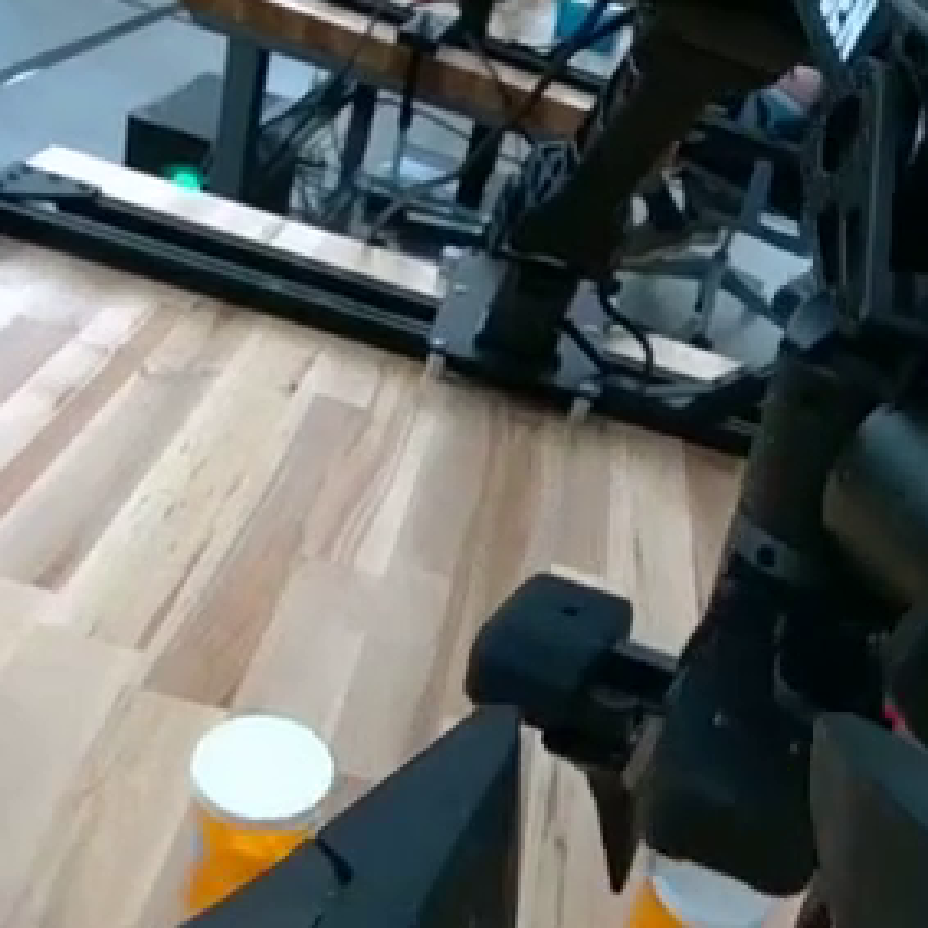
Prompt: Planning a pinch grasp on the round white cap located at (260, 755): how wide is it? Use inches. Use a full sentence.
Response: The round white cap located at (260, 755) has a width of 1.7 inches.

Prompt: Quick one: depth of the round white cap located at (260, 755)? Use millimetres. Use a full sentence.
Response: In this image, the depth of the round white cap located at (260, 755) is roughly 351 millimetres.

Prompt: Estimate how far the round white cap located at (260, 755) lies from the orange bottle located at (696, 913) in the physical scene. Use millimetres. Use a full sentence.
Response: Measured in 3D, the distance from the orange bottle located at (696, 913) to the round white cap located at (260, 755) is 154 millimetres.

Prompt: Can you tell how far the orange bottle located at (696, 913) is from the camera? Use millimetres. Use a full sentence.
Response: The orange bottle located at (696, 913) sits 356 millimetres from the camera.

